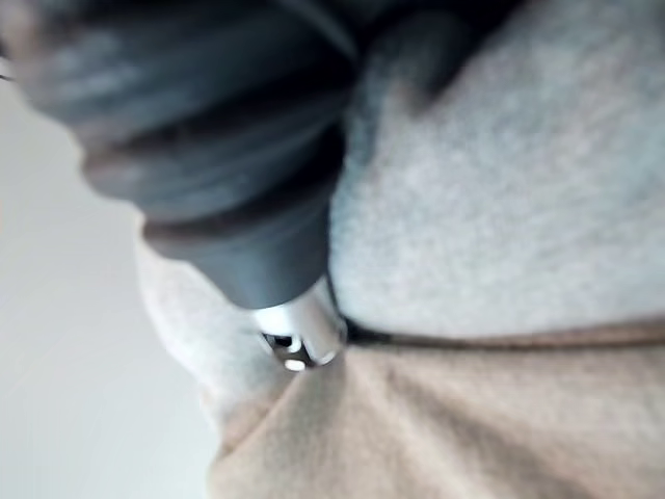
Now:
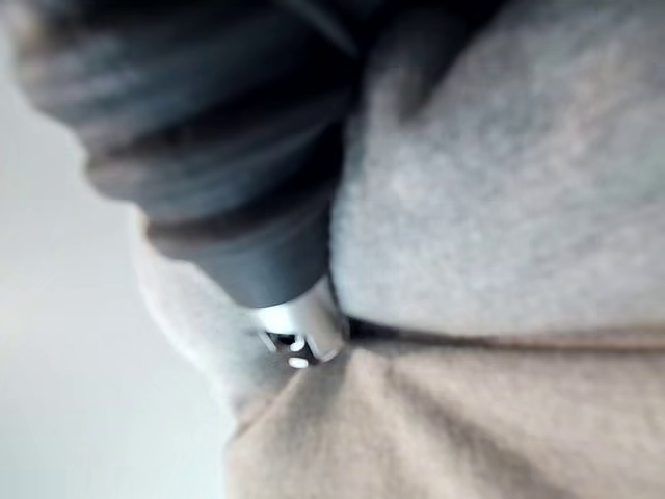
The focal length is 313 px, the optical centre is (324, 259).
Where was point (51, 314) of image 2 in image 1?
[26, 360]
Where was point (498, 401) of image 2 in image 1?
moved
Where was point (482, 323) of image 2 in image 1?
moved
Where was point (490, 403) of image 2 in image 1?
moved
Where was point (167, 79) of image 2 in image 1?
on the gripper
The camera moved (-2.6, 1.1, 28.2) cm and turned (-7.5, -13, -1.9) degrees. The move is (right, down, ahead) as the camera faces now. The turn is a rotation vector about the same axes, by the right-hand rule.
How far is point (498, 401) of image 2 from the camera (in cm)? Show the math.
Match in image 1: it moved, so can't triangulate
Depth by eye ≈ 7.0 cm
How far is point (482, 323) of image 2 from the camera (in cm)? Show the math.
Match in image 1: it moved, so can't triangulate
Depth by eye ≈ 7.2 cm
